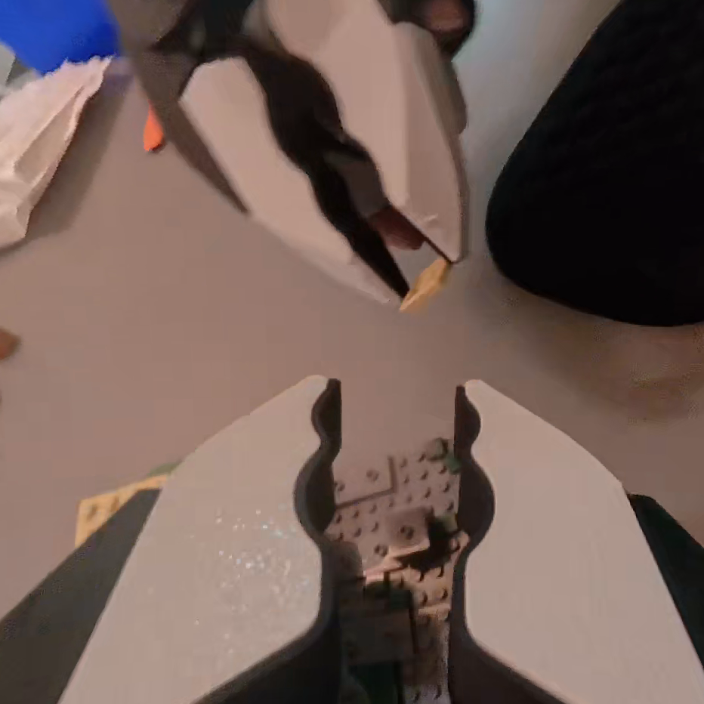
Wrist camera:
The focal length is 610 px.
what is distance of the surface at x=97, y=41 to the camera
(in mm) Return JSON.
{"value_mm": 593}
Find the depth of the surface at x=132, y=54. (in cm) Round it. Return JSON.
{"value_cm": 21}
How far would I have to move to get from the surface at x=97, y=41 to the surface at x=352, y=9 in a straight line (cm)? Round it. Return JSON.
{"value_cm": 52}
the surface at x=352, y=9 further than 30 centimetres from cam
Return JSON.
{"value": false}
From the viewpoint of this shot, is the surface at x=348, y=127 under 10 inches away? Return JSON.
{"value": true}
